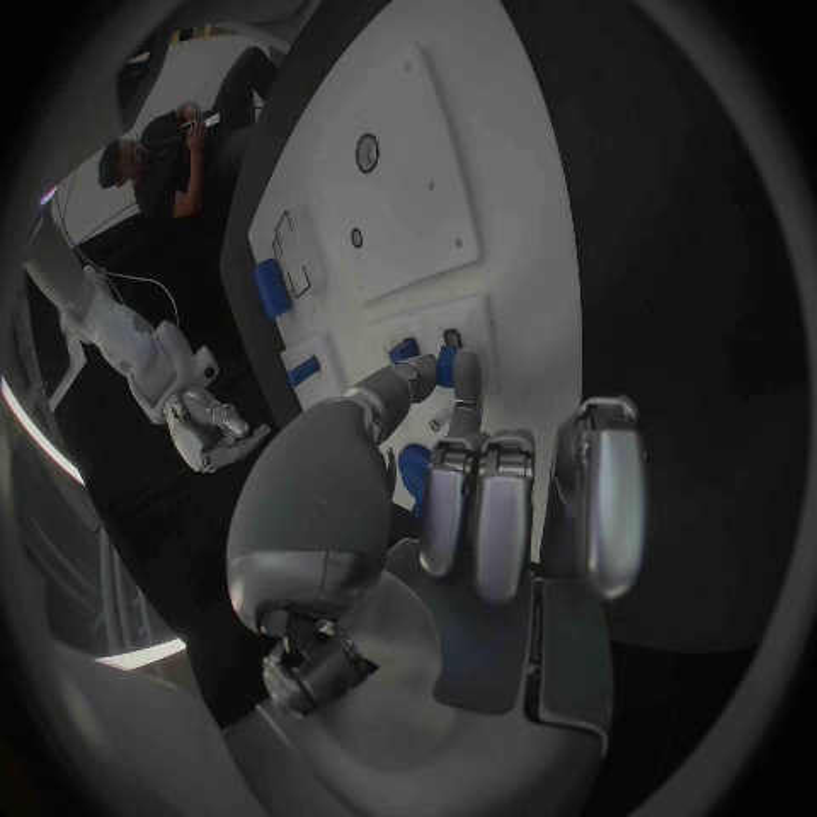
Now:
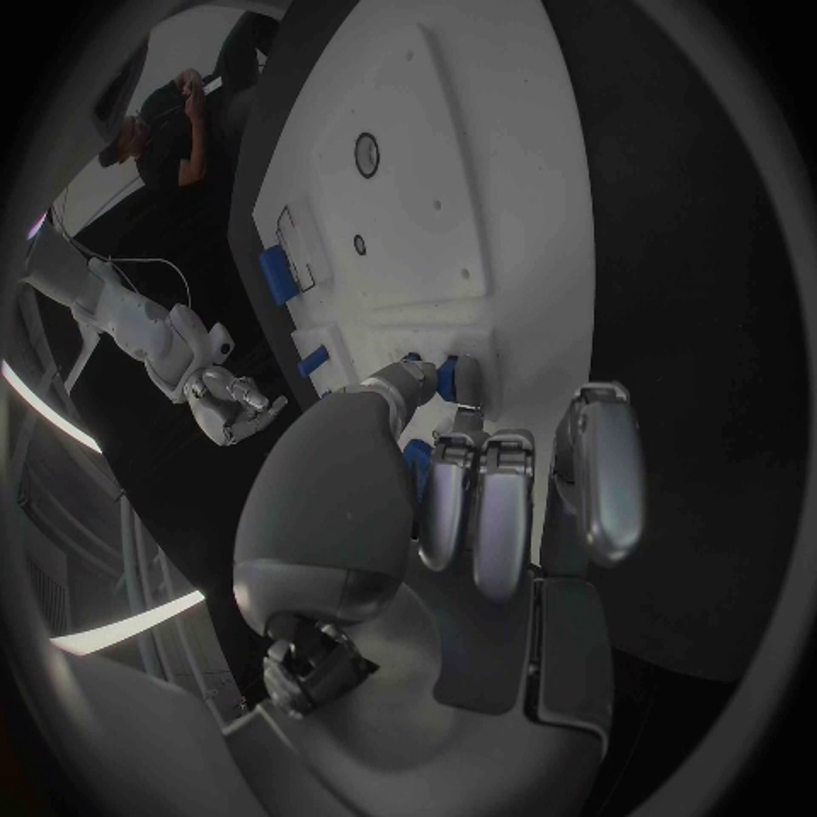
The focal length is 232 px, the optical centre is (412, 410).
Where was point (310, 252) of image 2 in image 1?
[306, 255]
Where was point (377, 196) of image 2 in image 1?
[375, 189]
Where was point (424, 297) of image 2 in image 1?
[420, 275]
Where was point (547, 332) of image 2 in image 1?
[537, 289]
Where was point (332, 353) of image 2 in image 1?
[323, 361]
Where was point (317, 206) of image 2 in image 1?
[315, 213]
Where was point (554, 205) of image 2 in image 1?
[532, 174]
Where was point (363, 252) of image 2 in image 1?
[360, 245]
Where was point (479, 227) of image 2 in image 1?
[469, 201]
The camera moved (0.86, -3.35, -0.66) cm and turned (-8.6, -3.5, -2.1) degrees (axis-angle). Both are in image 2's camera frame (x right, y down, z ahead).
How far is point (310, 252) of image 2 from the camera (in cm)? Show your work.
Same point in image 1: (306, 255)
Lens distortion: too large to triangulate
Estimated depth ≈ 18.2 cm
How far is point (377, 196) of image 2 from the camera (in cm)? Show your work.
Same point in image 1: (375, 189)
Lens distortion: small
Without the rotation = (375, 189) rotated by (8.6, 3.5, 2.1) degrees = (394, 112)
Disparity in y = 112 - 196 = -84 px
Pixels from centre = 112 - 410 = -298 px
Depth = (focal length · move down - pixels from centre · move ahead) / disparity = (232 · (-3.35) - (-298) · (-0.66)) / (-84) = (-777.2 - 196.68) / (-84) = -973.88 / (-84) = 11.6 cm
